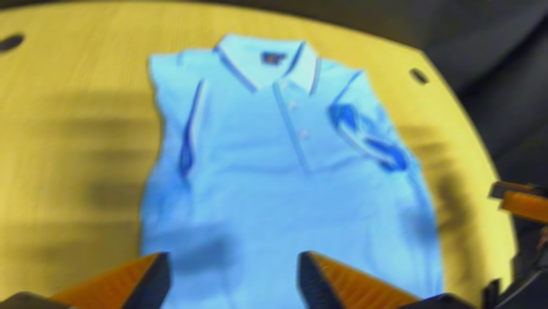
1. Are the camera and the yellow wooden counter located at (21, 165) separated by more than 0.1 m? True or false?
true
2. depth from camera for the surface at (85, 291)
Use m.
0.078 m
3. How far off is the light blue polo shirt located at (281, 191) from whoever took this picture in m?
0.284 m
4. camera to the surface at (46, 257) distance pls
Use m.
0.162 m
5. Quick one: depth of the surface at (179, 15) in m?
0.394 m
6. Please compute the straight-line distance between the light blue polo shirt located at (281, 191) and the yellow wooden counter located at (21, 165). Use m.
0.291 m
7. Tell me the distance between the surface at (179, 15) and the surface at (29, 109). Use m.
0.311 m
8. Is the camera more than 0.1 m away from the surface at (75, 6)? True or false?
true
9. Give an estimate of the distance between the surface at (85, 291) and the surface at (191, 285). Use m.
0.139 m
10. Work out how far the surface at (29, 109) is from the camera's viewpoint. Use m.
0.222 m
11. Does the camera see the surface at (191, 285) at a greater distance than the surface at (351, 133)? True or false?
false
